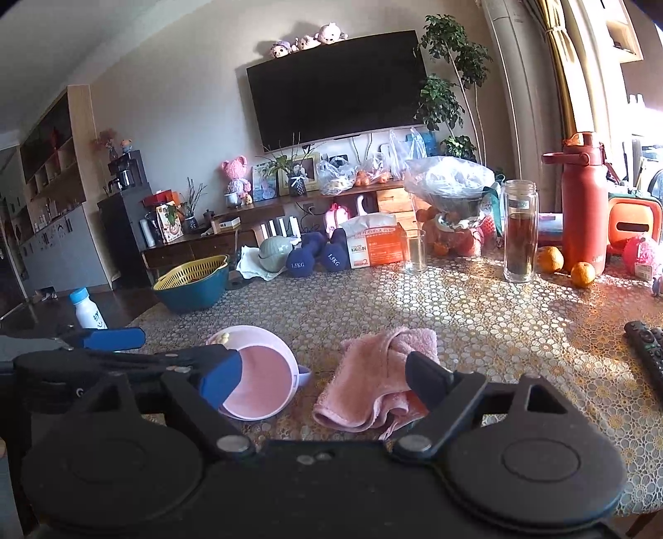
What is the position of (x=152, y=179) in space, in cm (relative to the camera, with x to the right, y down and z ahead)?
(-158.1, -94.4, 239.5)

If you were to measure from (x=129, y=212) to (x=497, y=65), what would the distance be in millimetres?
2974

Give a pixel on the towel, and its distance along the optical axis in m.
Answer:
[373, 382], 0.295 m

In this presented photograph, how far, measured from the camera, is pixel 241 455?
51 mm

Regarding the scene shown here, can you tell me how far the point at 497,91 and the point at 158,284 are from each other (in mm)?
2003

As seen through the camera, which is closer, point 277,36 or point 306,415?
point 306,415

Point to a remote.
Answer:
(647, 353)

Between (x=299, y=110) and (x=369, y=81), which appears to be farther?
(x=299, y=110)

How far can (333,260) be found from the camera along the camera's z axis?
26.24 inches

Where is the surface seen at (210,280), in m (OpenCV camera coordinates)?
(-0.235, -0.004, 0.605)

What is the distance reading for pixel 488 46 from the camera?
124.4 centimetres

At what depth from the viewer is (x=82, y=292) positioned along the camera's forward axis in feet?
1.476

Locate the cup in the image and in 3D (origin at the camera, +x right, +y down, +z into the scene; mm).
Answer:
(259,384), at (-70, 108, 311)

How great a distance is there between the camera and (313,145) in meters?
2.002

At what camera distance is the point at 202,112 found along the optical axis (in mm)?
2055

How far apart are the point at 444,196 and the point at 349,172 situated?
1.287 m

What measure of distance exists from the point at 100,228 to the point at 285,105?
7.291 ft

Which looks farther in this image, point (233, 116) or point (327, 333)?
point (233, 116)

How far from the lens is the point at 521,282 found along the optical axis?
1.543ft

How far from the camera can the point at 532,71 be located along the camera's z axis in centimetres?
109.2
